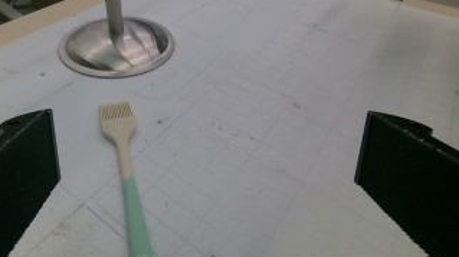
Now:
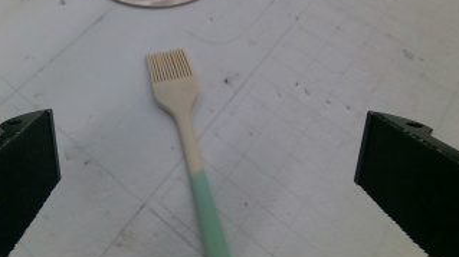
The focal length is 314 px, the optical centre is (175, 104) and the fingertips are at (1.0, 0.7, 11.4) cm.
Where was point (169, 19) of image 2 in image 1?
[120, 84]
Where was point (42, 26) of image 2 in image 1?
[24, 88]
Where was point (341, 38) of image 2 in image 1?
[248, 95]
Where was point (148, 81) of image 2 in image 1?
[99, 121]
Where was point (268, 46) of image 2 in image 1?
[193, 101]
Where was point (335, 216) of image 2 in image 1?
[239, 210]
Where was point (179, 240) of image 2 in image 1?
[108, 230]
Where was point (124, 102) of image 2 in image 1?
[78, 135]
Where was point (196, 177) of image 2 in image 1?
[127, 182]
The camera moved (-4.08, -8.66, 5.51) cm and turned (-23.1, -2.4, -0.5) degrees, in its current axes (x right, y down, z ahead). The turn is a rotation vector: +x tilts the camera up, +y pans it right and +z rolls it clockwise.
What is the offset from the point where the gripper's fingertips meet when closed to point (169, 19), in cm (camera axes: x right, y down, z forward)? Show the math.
In image 1: (120, 84)
Lens distortion: small
Corrected for the turn = (120, 84) rotated by (23.1, 2.4, 0.5) degrees = (129, -54)
Parallax in y = -54 − 19 = -73 px
Pixels from centre = -54 − 104 = -158 px
Depth = (focal length × move down − pixels from centre × move ahead) / parallax = (314 × (-8.66) − (-158) × 5.51) / (-73) = (-2719.24 − (-870.58)) / (-73) = -1848.66 / (-73) = 25.3 cm
Right of the camera = (x − centre x) × depth / focal length = (169 − 175) × 25.3 / 314 = -0.5 cm
Down from the camera = (y − centre y) × depth / focal length = (19 − 104) × 25.3 / 314 = -6.8 cm
Offset = (right, down, depth) − fingertips = (-0.5, -6.8, 25.3) − (1.0, 0.7, 11.4) = (-1.5, -7.5, 13.9) cm
Would the fingertips close on that exact spot? no
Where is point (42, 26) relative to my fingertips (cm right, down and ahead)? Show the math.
In image 1: (24, 88)
Lens distortion: small
Corrected for the turn = (24, 88) rotated by (23.1, 2.4, 0.5) degrees = (25, -49)
Parallax in y = -49 − 26 = -75 px
Pixels from centre = -49 − 104 = -153 px
Depth = (focal length × move down − pixels from centre × move ahead) / parallax = (314 × (-8.66) − (-153) × 5.51) / (-75) = (-2719.24 − (-843.03)) / (-75) = -1876.21 / (-75) = 25.0 cm
Right of the camera ≈ -10.8 cm
Down from the camera ≈ -6.3 cm
Offset = (right, down, depth) − fingertips = (-10.8, -6.3, 25.0) − (1.0, 0.7, 11.4) = (-11.8, -7.0, 13.6) cm
Would the fingertips close on that exact spot? no
